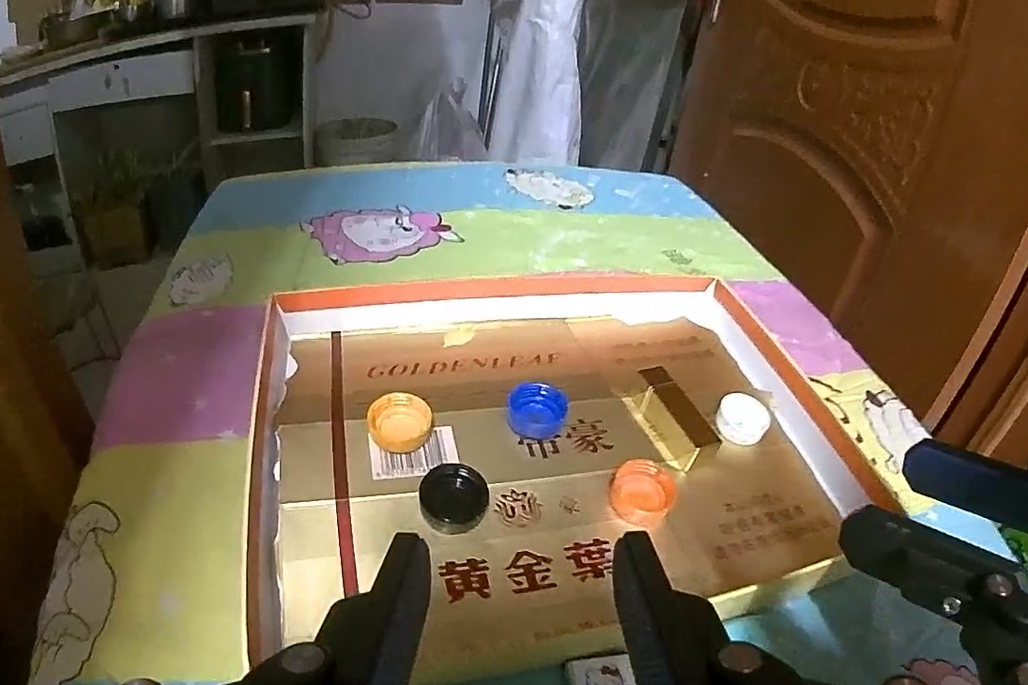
How far away from the viewer does the black cap near (451, 494) sit? A rough figure will do.
Answer:
10 inches
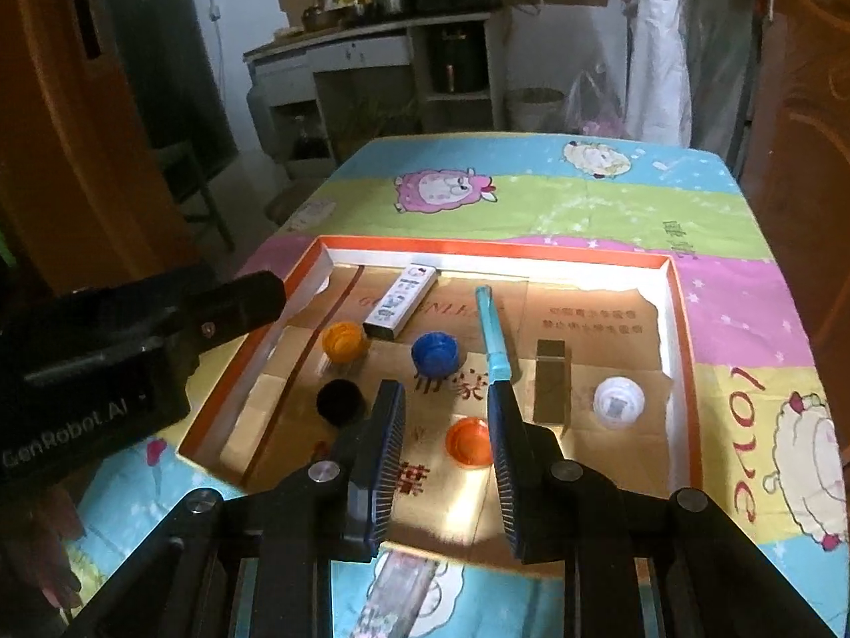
How far away from the viewer does the blue cap near (436, 357) sit? A rough figure will do.
Answer:
10 inches
